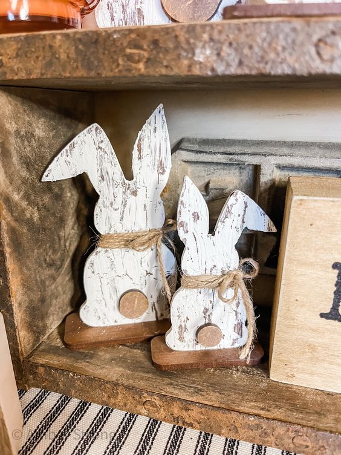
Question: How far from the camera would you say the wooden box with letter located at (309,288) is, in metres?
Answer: About 0.349 metres from the camera.

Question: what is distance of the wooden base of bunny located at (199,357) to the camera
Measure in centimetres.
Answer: Close to 38.3 centimetres.

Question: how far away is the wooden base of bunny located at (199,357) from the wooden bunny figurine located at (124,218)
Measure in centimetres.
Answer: Close to 11.2 centimetres.

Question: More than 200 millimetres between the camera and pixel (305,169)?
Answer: Yes

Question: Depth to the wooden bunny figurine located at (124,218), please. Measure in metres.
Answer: Looks like 0.394 metres.

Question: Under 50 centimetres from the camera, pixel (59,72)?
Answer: Yes

